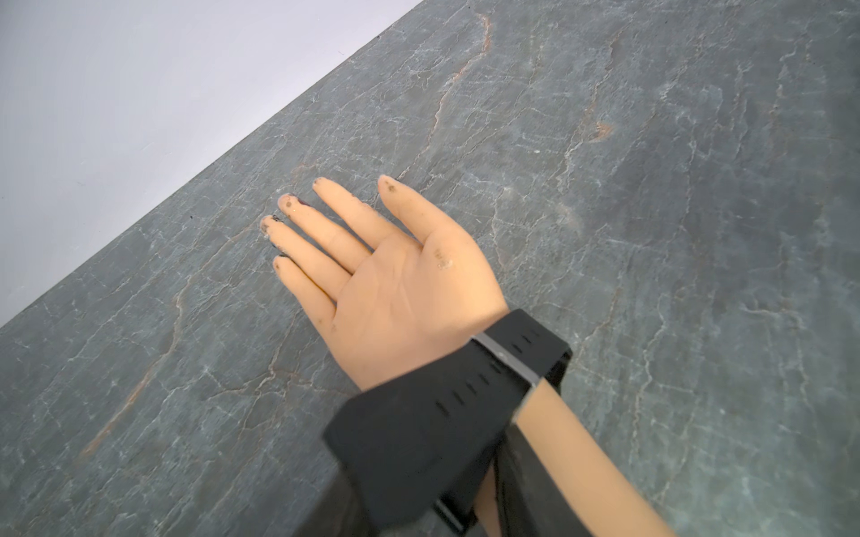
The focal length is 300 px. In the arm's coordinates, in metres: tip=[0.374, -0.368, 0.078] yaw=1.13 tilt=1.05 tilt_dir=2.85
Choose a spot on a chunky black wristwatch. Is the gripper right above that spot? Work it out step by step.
Chunky black wristwatch: pixel (416, 437)
Going straight down, the gripper lands at: (434, 435)
Gap right in the picture ≈ 0.005 m (as if seen from straight overhead; perspective puts the point's pixel left of the landing spot)
Gap up in the picture ≈ -0.003 m
Picture right, in the arm's axes = (cos(yaw), sin(yaw)) = (cos(1.13), sin(1.13)) = (0.427, 0.904)
Picture up, in the arm's axes = (-sin(yaw), cos(yaw)) = (-0.904, 0.427)
Move = gap right × picture right + gap up × picture up = 0.005 × (0.427, 0.904) + (-0.003) × (-0.904, 0.427) = (0.005, 0.003) m
Goal = tip + move = (0.374, -0.368) + (0.005, 0.003) = (0.379, -0.365) m
Distance to move = √(0.005² + 0.003²) = 0.006 m
Lined up (within 0.02 m)? 0.006 < 0.02, so yes
